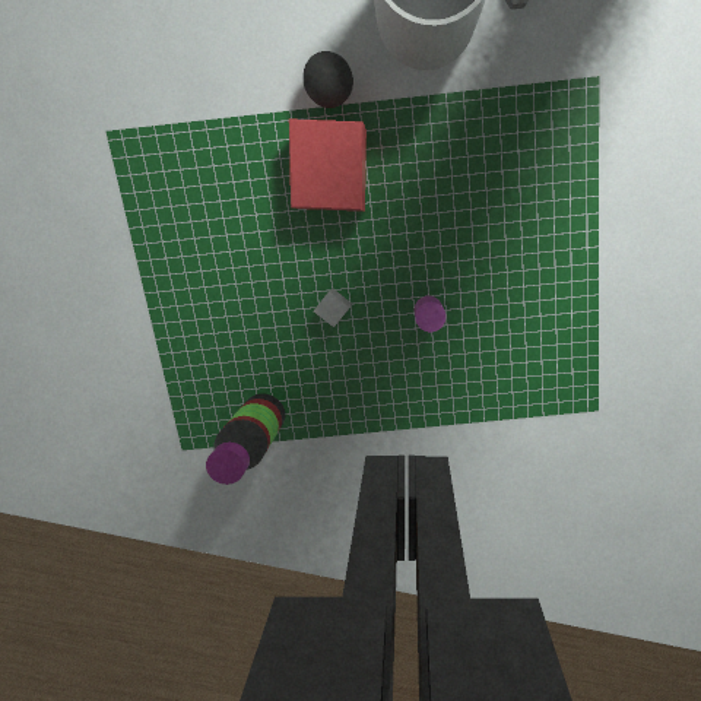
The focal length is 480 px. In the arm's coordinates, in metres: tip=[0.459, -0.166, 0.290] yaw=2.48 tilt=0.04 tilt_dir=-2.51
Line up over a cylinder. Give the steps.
Cylinder: at (430, 314)
Where the gripper would land: (403, 306)
Error right in the image ≈ 0.023 m
Error up in the image ≈ 0.000 m
Image right, in the arm's axes = (cos(yaw), sin(yaw)) = (cos(2.48), sin(2.48)) = (-0.789, 0.614)
Image up, in the arm's axes = (-sin(yaw), cos(yaw)) = (-0.614, -0.789)
Move = error right × image right + error up × image up = 0.023 × (-0.789, 0.614) + 0.000 × (-0.614, -0.789) = (-0.018, 0.014) m
Goal = tip + move = (0.459, -0.166) + (-0.018, 0.014) = (0.441, -0.152) m
Distance to move = √((-0.018)² + 0.014²) = 0.023 m
Lined up before moving (within 0.02 m)? 0.023 ≥ 0.02, so no
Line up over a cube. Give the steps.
Cube: at (332, 307)
Where the gripper would land: (403, 306)
Error right in the image ≈ -0.064 m
Error up in the image ≈ 0.004 m
Image right, in the arm's axes = (cos(yaw), sin(yaw)) = (cos(2.48), sin(2.48)) = (-0.789, 0.614)
Image up, in the arm's axes = (-sin(yaw), cos(yaw)) = (-0.614, -0.789)
Move = error right × image right + error up × image up = -0.064 × (-0.789, 0.614) + 0.004 × (-0.614, -0.789) = (0.048, -0.042) m
Goal = tip + move = (0.459, -0.166) + (0.048, -0.042) = (0.507, -0.208) m
Distance to move = √(0.048² + (-0.042)²) = 0.064 m
Lined up before moving (within 0.02 m)? 0.064 ≥ 0.02, so no
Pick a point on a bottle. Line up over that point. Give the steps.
Bottle: at (246, 438)
Where the gripper would land: (403, 306)
Error right in the image ≈ -0.129 m
Error up in the image ≈ -0.094 m
Image right, in the arm's axes = (cos(yaw), sin(yaw)) = (cos(2.48), sin(2.48)) = (-0.789, 0.614)
Image up, in the arm's axes = (-sin(yaw), cos(yaw)) = (-0.614, -0.789)
Move = error right × image right + error up × image up = -0.129 × (-0.789, 0.614) + (-0.094) × (-0.614, -0.789) = (0.159, -0.005) m
Goal = tip + move = (0.459, -0.166) + (0.159, -0.005) = (0.618, -0.171) m
Distance to move = √(0.159² + (-0.005)²) = 0.159 m
Lined up before moving (within 0.02 m)? 0.159 ≥ 0.02, so no
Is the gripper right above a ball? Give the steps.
Ball: at (327, 79)
Where the gripper would land: (403, 306)
Error right in the image ≈ -0.058 m
Error up in the image ≈ 0.182 m
Image right, in the arm's axes = (cos(yaw), sin(yaw)) = (cos(2.48), sin(2.48)) = (-0.789, 0.614)
Image up, in the arm's axes = (-sin(yaw), cos(yaw)) = (-0.614, -0.789)
Move = error right × image right + error up × image up = -0.058 × (-0.789, 0.614) + 0.182 × (-0.614, -0.789) = (-0.066, -0.179) m
Goal = tip + move = (0.459, -0.166) + (-0.066, -0.179) = (0.393, -0.345) m
Distance to move = √((-0.066)² + (-0.179)²) = 0.191 m
Lined up (within 0.02 m)? 0.191 ≥ 0.02, so no
